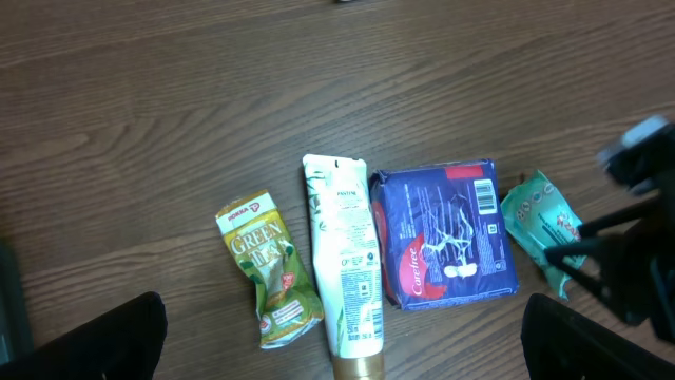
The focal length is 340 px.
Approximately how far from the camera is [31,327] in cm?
31.0

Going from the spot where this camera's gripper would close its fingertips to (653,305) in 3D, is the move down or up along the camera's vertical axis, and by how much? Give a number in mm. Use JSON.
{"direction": "down", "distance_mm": 39}

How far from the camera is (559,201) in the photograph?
0.33 meters

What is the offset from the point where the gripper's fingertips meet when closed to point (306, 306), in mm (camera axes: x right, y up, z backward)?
(-26, -63, -192)

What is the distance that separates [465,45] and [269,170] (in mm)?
274

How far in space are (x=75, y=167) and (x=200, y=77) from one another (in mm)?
151

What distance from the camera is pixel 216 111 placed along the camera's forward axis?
0.36 metres

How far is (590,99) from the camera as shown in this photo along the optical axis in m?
0.42

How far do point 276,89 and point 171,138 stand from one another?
12.1cm

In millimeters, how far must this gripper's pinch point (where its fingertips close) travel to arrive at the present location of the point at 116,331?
52

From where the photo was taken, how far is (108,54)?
353 mm

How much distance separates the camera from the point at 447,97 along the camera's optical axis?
0.39m

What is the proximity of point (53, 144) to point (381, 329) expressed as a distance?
14.33 inches

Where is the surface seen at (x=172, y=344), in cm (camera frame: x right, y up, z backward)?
(-15.7, -14.5, -32.1)

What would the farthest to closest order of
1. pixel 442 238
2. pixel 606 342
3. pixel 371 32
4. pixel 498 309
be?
pixel 371 32 > pixel 498 309 > pixel 442 238 > pixel 606 342

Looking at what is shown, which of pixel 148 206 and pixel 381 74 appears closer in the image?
pixel 148 206

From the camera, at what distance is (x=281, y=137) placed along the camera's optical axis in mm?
363

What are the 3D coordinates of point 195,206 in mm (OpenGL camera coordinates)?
(-143, -15, -342)

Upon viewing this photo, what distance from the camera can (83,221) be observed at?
0.33m

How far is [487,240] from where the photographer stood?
0.31 m

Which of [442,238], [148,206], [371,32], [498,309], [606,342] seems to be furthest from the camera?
[371,32]

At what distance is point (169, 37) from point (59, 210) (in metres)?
0.21

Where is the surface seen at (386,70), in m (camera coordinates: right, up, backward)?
(0.054, 0.137, -0.389)

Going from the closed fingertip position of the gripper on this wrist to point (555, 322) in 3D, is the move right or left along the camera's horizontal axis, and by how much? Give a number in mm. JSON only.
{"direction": "right", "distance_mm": 49}

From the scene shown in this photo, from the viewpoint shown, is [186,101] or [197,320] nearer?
[197,320]

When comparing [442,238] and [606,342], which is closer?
[606,342]

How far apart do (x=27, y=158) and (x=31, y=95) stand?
2.55 inches
